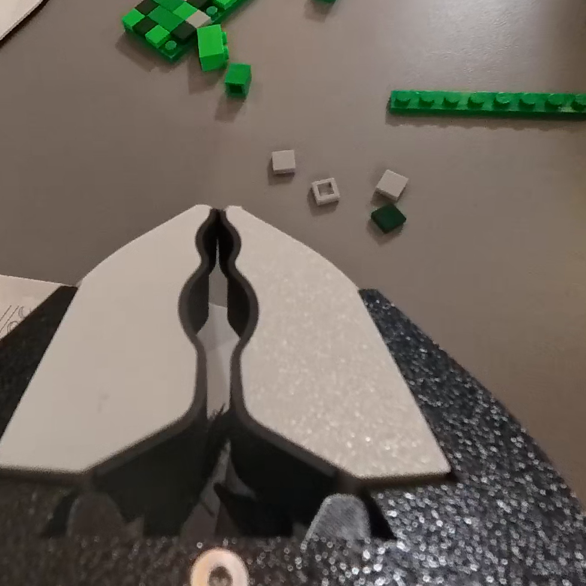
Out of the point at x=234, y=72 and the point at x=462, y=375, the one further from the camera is the point at x=234, y=72.
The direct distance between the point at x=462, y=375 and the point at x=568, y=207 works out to 10.7 cm.
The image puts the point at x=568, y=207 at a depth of 16.6 cm.
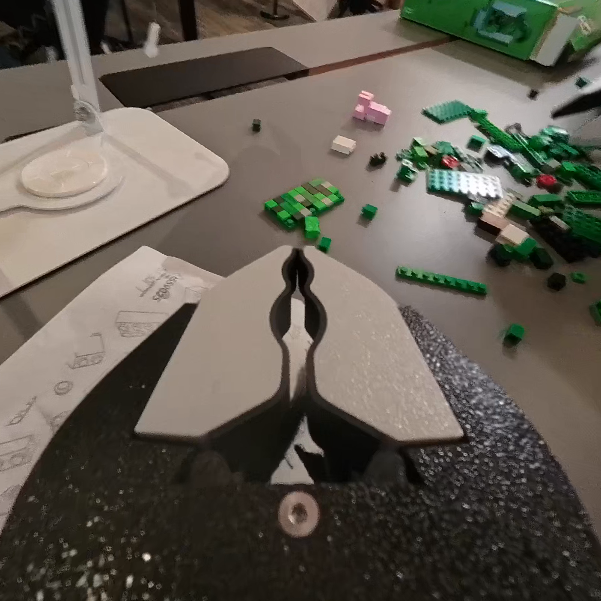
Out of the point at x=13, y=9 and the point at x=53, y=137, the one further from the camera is the point at x=13, y=9.
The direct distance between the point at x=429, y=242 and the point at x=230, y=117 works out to 25.2 cm.
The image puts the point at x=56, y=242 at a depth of 23.5 cm.
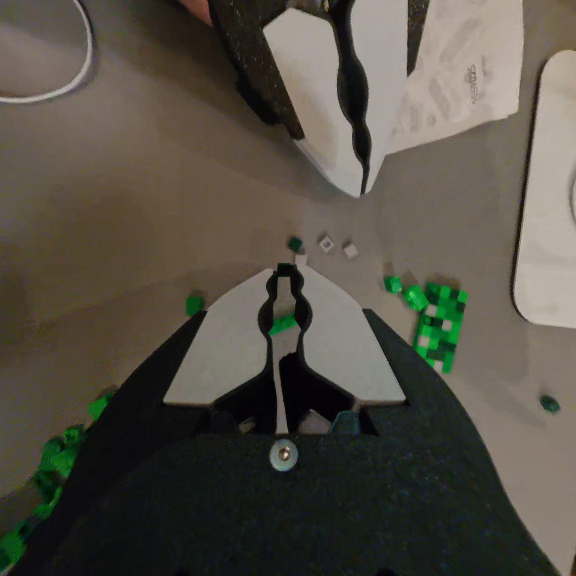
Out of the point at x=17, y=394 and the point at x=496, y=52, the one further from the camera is the point at x=496, y=52.
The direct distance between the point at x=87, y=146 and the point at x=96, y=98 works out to 2.9 cm.
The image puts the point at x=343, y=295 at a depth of 10.3 cm.
